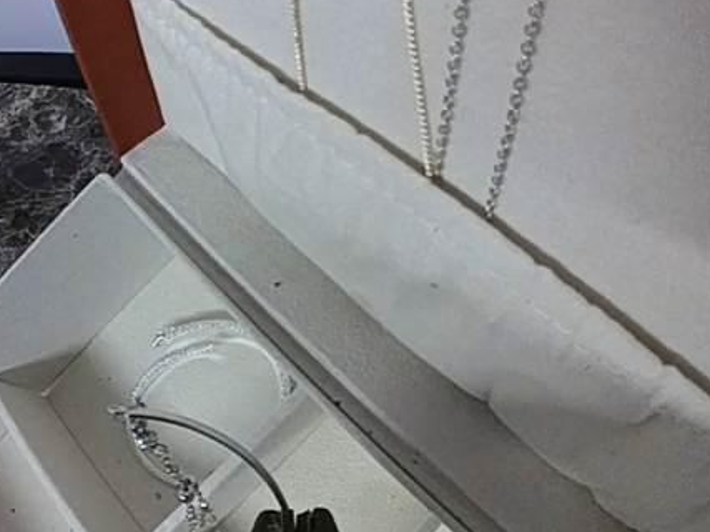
the point at (581, 394) observed depth ... 0.088m
depth reading for the point at (496, 424) ... 0.117m
the point at (220, 416) distance to camera ... 0.182m
point-to-point distance the point at (507, 108)–the point at (496, 424) ... 0.074m
camera-nearest of the point at (110, 162) and the point at (507, 108) ... the point at (507, 108)
depth separation the point at (293, 45) to the point at (117, 386) ... 0.098m
the point at (293, 45) / the point at (220, 416) distance ... 0.130m
